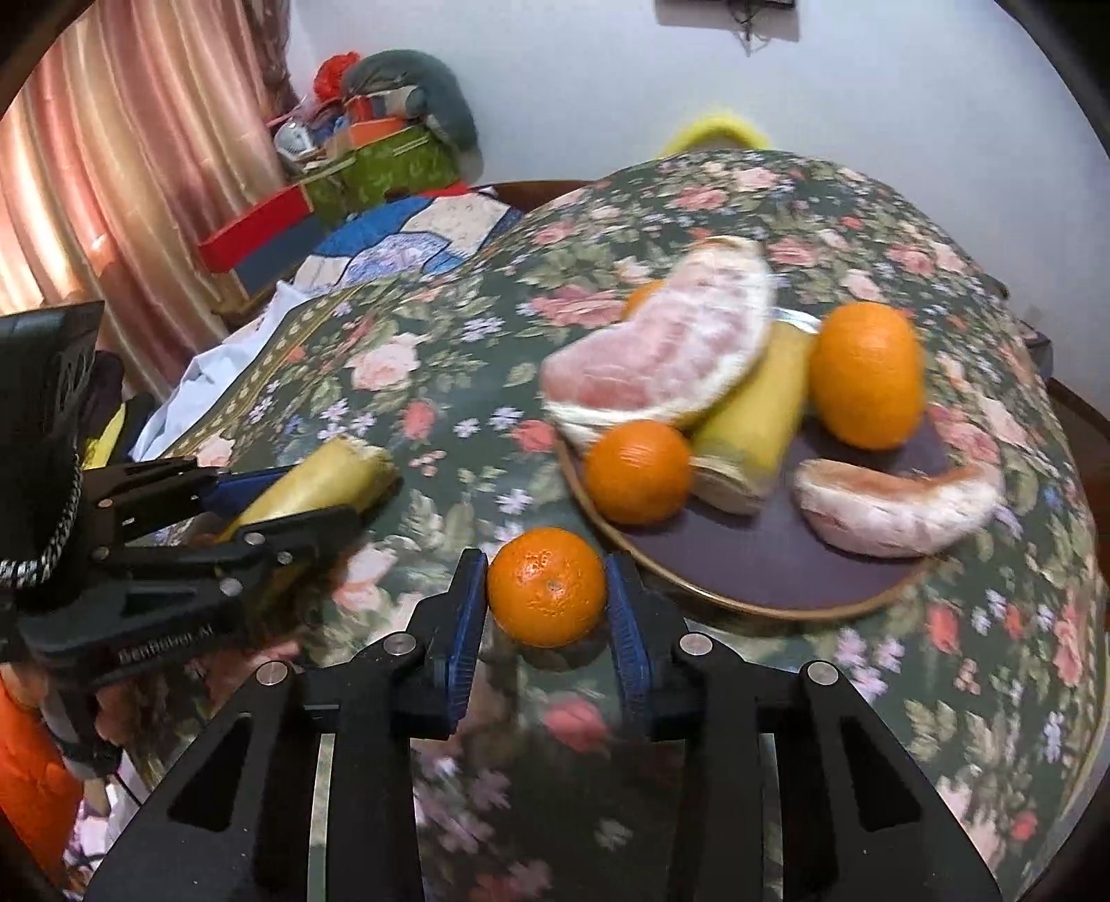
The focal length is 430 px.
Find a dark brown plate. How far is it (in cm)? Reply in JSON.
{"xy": [764, 556], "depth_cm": 13.9}
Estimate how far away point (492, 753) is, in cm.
11.3
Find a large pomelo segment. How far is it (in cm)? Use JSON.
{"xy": [659, 369], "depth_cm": 15.1}
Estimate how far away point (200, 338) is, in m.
1.110
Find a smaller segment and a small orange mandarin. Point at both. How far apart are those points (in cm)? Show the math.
Smaller segment: pixel (894, 499), depth ≈ 11.5 cm
Small orange mandarin: pixel (547, 586), depth ≈ 10.5 cm
Difference in the image plane ≈ 12.6 cm
Depth difference = 11.5 - 10.5 = 1.0 cm
Distance = sqrt(difference in the image plane^2 + depth difference^2) = sqrt(12.6^2 + 1.0^2) = 12.6 cm
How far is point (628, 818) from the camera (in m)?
0.094
